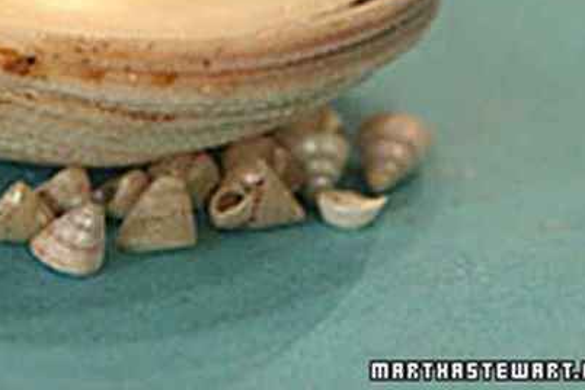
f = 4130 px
(1) How far off is the beige shell at pixel (58, 67) from whoever took this picture, in millimeters? Reply in plain English.
Solution: In camera coordinates, the beige shell at pixel (58, 67) has a depth of 471 millimeters.
(2) What distance is the spiral seashell at pixel (253, 200) from the camera at, in millimeters? Reply in plain English.
Solution: The distance from the camera to the spiral seashell at pixel (253, 200) comes out to 493 millimeters.
(3) Measure how far the spiral seashell at pixel (253, 200) and the beige shell at pixel (58, 67) are from each other. Answer in millimeters. Reply in plain English.
Solution: Taking depth into account, the spiral seashell at pixel (253, 200) and the beige shell at pixel (58, 67) are 37 millimeters apart.
(4) How far away does the surface at (304, 141) sit from the point where this was shot, in millimeters? Reply in plain English.
Solution: As far as I can tell, the surface at (304, 141) is 502 millimeters from the camera.
(5) How far back from the lens is the pile of tiny shells at pixel (207, 189), in millimeters? Reply in plain English.
Solution: From the lens, the pile of tiny shells at pixel (207, 189) is about 496 millimeters away.
(6) What's the distance from my viewpoint to the surface at (86, 175), in millimeters? Reply in plain English.
Solution: Seen from the camera, the surface at (86, 175) lies at a depth of 494 millimeters.
